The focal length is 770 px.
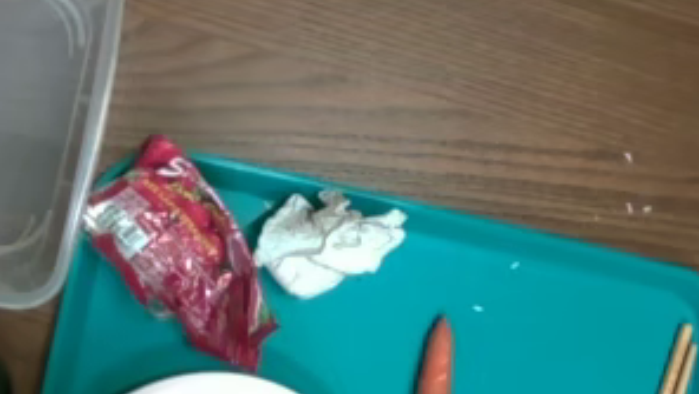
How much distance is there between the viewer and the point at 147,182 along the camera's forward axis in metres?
0.392

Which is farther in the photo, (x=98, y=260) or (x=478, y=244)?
(x=478, y=244)

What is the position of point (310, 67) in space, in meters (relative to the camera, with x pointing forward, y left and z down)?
(0.457, 0.024, -0.075)

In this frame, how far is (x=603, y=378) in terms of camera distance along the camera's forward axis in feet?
1.608

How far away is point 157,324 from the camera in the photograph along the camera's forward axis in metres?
0.418

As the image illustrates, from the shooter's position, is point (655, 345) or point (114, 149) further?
point (655, 345)

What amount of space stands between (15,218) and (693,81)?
0.432 m

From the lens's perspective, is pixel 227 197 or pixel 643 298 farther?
pixel 643 298

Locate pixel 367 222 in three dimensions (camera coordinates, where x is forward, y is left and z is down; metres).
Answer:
(0.411, -0.009, 0.014)

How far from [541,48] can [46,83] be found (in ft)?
0.980

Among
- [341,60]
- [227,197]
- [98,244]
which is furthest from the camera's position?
[341,60]

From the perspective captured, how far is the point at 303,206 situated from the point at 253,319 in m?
0.068

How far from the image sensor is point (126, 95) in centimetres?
42.8

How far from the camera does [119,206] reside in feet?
1.293

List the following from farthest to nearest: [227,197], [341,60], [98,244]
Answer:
[341,60]
[227,197]
[98,244]

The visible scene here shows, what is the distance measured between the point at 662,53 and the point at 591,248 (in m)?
0.141

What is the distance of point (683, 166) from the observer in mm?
520

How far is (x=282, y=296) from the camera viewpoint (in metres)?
0.437

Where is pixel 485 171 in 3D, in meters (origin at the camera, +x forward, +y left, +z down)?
(0.482, -0.083, -0.015)

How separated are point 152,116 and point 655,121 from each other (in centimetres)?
32.0

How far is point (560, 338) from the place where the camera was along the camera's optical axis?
484 millimetres

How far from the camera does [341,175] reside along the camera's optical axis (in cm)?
45.7

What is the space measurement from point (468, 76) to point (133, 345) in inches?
10.09
